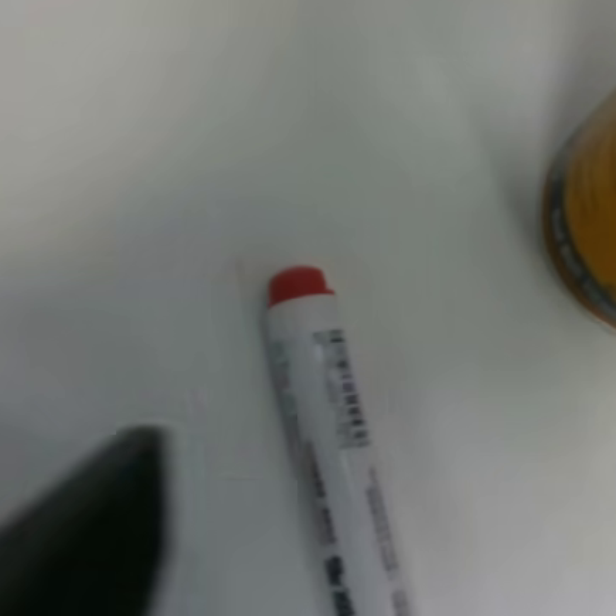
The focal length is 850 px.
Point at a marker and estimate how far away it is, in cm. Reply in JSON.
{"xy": [308, 343], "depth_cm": 18.2}
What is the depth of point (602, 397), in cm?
20.3
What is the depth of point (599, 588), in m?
0.189
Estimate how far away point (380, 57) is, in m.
0.212
